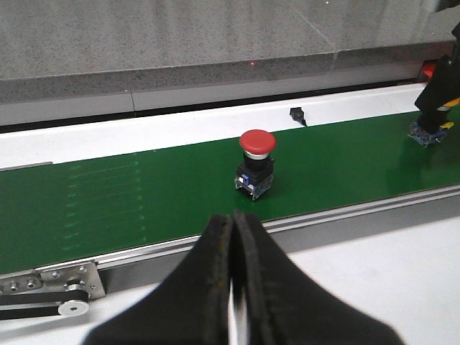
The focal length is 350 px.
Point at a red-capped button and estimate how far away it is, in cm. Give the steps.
Location: (257, 141)
Endpoints: (239, 141), (276, 141)
Apparent size = 276 - 239 = 37 px
Real size ≈ 3.7 cm
Depth = focal length · real size / apparent size = 350 · 3.7 / 37 = 35.0 cm
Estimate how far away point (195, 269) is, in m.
0.082
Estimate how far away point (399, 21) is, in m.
0.757
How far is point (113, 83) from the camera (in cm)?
57.9
